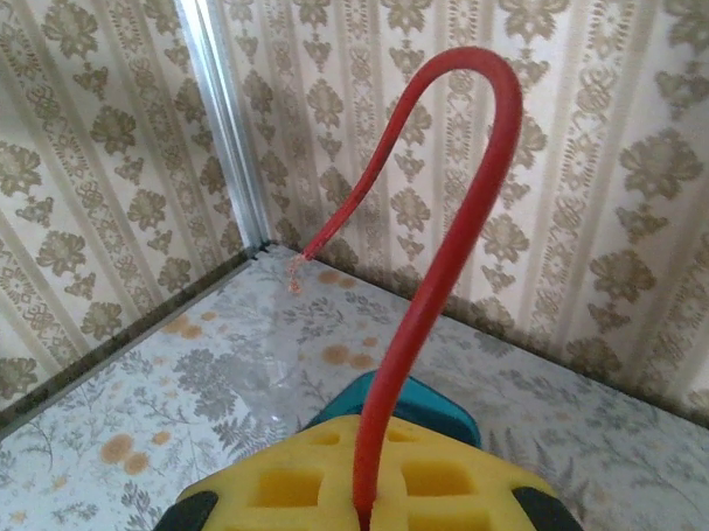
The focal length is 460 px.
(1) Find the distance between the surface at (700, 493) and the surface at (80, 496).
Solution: 26.9 inches
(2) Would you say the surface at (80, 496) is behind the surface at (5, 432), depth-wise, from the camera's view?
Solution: no
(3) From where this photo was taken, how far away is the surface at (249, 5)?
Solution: 25.3 inches
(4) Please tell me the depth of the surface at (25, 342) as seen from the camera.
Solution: 26.0 inches
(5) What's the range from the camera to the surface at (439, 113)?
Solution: 21.5 inches
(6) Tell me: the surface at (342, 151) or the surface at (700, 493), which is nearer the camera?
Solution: the surface at (700, 493)
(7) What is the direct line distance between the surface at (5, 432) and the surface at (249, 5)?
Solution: 26.7 inches
